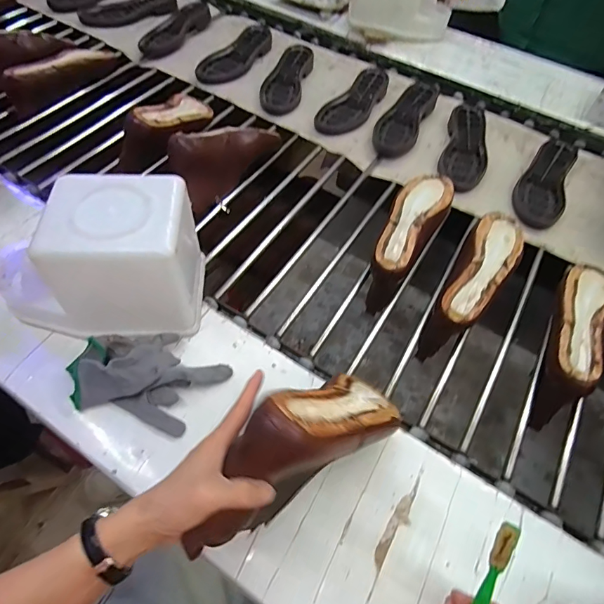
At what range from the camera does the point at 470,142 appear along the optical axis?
2.974ft

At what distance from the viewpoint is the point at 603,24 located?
1.065 meters

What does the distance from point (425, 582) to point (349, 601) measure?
82mm

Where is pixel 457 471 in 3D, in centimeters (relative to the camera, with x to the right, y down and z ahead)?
(18.2, 19.8, 49.8)

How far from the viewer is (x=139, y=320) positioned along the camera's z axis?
546 millimetres

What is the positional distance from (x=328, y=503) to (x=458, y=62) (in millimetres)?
1086

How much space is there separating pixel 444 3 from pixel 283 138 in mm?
606

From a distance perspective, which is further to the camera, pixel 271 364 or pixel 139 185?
pixel 271 364

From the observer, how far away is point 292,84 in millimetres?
1008

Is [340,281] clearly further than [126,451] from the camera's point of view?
Yes

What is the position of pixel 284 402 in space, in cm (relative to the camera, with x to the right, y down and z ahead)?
(-1.3, 7.9, 33.3)

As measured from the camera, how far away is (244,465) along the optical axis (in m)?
0.326

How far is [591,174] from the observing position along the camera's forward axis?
0.881 meters

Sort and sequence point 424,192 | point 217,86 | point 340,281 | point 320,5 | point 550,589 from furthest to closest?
point 320,5 > point 217,86 > point 340,281 > point 424,192 > point 550,589

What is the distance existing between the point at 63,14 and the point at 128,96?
1.535 ft

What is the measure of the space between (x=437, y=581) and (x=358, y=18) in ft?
3.983

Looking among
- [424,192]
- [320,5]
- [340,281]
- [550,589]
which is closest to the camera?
[550,589]

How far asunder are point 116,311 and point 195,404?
0.154 metres

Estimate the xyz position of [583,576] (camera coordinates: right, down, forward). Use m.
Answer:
(0.297, 0.290, 0.450)

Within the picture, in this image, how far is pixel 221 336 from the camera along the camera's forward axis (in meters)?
0.578

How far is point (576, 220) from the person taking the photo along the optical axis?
2.685ft

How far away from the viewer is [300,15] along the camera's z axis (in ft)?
3.877

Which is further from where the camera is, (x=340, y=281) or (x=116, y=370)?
(x=340, y=281)
